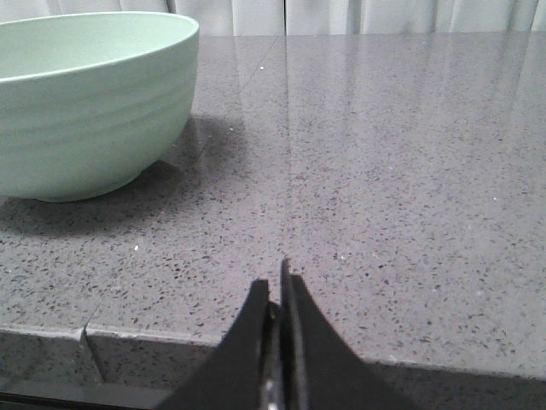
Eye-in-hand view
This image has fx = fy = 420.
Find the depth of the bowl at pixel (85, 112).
approx. 21.2 centimetres
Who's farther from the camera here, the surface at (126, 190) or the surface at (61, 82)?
the surface at (126, 190)
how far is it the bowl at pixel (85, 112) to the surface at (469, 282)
approx. 20.6 centimetres
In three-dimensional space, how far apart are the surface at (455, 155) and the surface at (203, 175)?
approx. 18.8 centimetres
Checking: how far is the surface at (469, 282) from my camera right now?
approx. 20.3 centimetres
